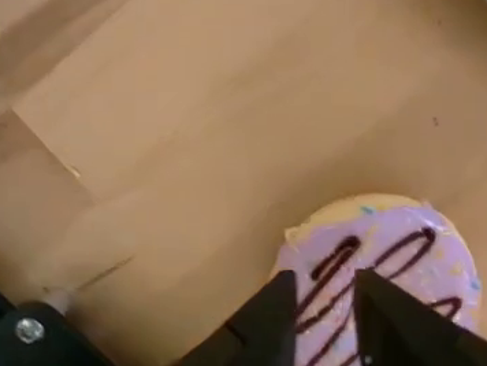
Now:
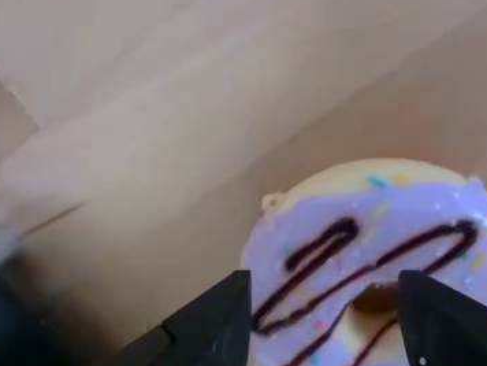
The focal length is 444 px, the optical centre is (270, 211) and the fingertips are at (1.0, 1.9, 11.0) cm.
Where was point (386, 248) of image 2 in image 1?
[380, 253]
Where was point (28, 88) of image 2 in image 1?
[88, 171]
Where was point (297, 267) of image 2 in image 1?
[321, 275]
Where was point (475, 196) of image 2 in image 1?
[428, 212]
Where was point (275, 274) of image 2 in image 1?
[306, 282]
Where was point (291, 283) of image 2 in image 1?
[318, 287]
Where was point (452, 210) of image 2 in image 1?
[417, 222]
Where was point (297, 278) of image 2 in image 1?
[322, 283]
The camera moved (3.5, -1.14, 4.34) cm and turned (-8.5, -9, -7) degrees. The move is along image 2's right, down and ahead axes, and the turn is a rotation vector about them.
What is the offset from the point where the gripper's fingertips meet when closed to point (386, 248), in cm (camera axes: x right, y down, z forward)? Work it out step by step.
In image 1: (380, 253)
Lens distortion: small
Corrected for the turn = (380, 253) rotated by (8.5, 9, 7) degrees = (455, 206)
Disparity in x = 455 - 386 = 69 px
Pixels from centre = 455 - 270 = 185 px
Depth = (focal length * move right - pixels from centre * move ahead) / disparity = (444 * 3.5 - 185 * 4.34) / 69 = (1554 - 802.9) / 69 = 751.1 / 69 = 10.9 cm
Right of the camera = (x - centre x) * depth / focal length = (386 - 270) * 10.9 / 444 = 2.8 cm
Down from the camera = (y - centre y) * depth / focal length = (248 - 211) * 10.9 / 444 = 0.9 cm
Offset = (right, down, depth) - fingertips = (2.8, 0.9, 10.9) - (1.0, 1.9, 11.0) = (1.8, -1.0, -0.1) cm
Between the fingers? yes
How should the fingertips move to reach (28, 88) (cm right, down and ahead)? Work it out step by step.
In image 1: (88, 171)
Lens distortion: small
Corrected for the turn = (88, 171) rotated by (8.5, 9, 7) degrees = (171, 89)
Disparity in x = 171 - 28 = 143 px
Pixels from centre = 171 - 270 = -99 px
Depth = (focal length * move right - pixels from centre * move ahead) / disparity = (444 * 3.5 - (-99) * 4.34) / 143 = (1554 - (-429.66)) / 143 = 1983.66 / 143 = 13.9 cm
Right of the camera = (x - centre x) * depth / focal length = (28 - 270) * 13.9 / 444 = -7.6 cm
Down from the camera = (y - centre y) * depth / focal length = (88 - 211) * 13.9 / 444 = -3.9 cm
Offset = (right, down, depth) - fingertips = (-7.6, -3.9, 13.9) - (1.0, 1.9, 11.0) = (-8.6, -5.8, 2.9) cm
Between the fingers? no
